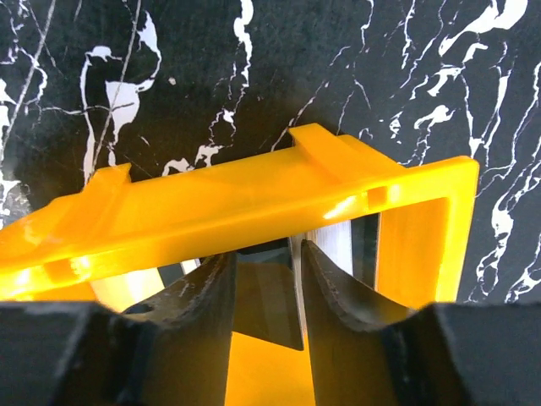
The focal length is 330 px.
How far away from the viewer does pixel (205,231) sit (mm)? Roughly is fine. Its depth is about 97 mm.
Measured from the camera, is pixel (9,167) farther than pixel (314,199)? Yep
does pixel (378,35) sit further than 80 mm away from the lens Yep
Please report the distance between the lens and pixel (199,52). Report lengths in mm. Roughly is fine. 139 mm or so.
pixel (101,84) vs pixel (182,159), which is further away Pixel (182,159) is the farther one.
